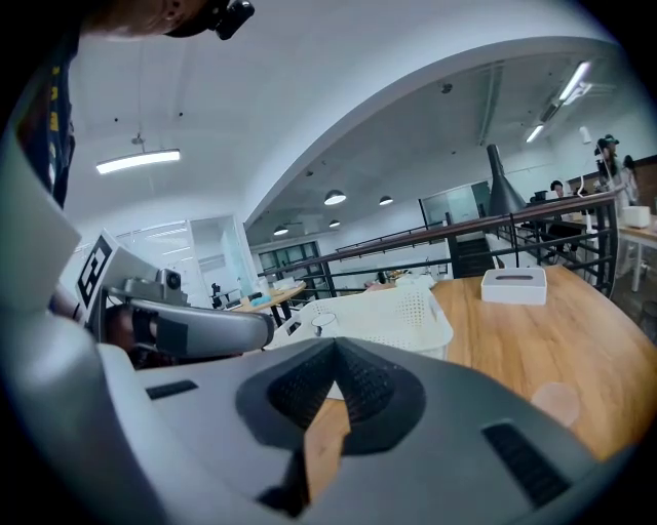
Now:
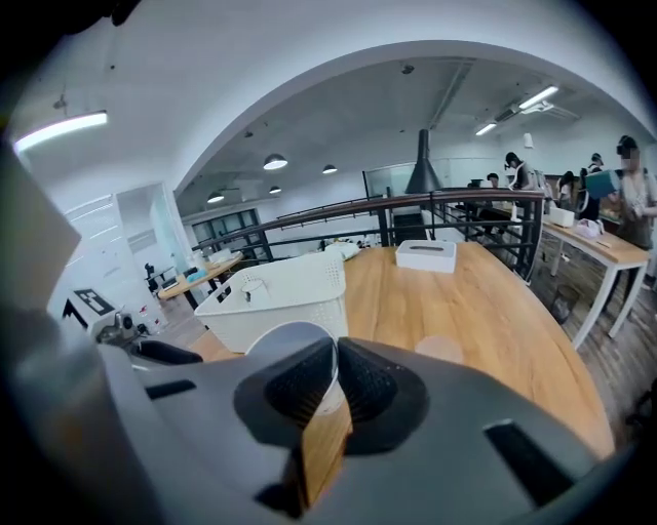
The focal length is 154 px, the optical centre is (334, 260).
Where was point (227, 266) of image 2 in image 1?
[291, 293]
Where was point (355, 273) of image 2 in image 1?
hidden
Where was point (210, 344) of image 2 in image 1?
hidden
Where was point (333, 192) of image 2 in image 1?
[390, 222]
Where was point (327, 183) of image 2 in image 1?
[385, 214]
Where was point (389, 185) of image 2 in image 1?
[448, 210]
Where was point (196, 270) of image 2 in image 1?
[261, 295]
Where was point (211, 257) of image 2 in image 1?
[276, 284]
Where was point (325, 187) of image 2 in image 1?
[383, 218]
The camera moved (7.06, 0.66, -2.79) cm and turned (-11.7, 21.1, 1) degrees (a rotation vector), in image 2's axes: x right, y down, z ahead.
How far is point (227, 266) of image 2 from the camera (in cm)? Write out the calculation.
Same point in image 1: (291, 293)
Lens distortion: too large to triangulate
Estimated depth ~ 125.6 cm
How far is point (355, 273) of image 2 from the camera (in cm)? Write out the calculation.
Same point in image 1: hidden, so can't triangulate
Estimated depth ~ 61.0 cm
